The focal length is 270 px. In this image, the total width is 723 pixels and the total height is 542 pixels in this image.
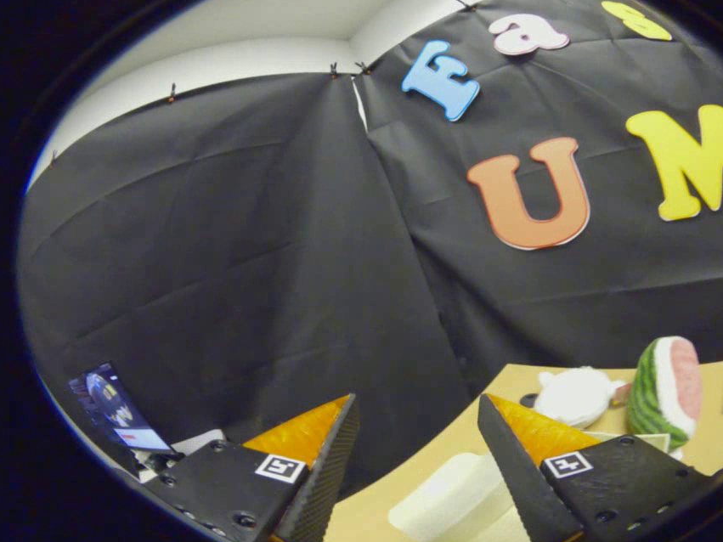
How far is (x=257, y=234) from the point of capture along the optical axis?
76.0cm

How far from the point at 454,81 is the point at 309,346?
105.1 centimetres

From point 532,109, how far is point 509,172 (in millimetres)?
238

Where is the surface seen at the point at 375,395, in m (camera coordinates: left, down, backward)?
(-0.025, 0.474, -0.830)

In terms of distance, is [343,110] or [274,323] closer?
[274,323]

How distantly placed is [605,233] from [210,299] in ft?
3.48

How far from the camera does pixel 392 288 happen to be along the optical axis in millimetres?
887

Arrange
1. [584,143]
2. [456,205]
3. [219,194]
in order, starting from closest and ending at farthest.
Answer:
[584,143] → [219,194] → [456,205]

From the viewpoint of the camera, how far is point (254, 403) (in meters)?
0.71

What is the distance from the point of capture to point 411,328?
895 mm

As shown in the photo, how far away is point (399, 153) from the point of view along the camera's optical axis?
872 mm

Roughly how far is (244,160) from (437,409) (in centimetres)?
120.5

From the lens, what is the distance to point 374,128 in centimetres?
91.2

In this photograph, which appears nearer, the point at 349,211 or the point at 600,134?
the point at 600,134

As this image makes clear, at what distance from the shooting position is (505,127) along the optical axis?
58.9cm

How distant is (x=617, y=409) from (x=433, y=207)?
855mm

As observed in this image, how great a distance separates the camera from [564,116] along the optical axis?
17.32 inches

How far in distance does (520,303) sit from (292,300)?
0.67m

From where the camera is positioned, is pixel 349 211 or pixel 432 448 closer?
pixel 432 448

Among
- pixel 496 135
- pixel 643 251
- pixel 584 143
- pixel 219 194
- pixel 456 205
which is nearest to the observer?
pixel 643 251

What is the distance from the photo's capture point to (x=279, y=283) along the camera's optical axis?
0.78 m

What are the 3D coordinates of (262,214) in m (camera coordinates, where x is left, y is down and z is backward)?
(0.305, -0.189, -0.767)

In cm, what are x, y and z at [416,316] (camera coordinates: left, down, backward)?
(-18.4, 17.7, -90.4)
